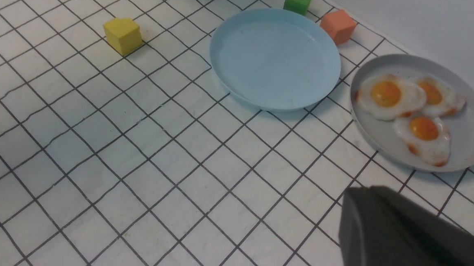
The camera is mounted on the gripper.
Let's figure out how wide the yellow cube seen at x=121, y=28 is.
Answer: 2.0 inches
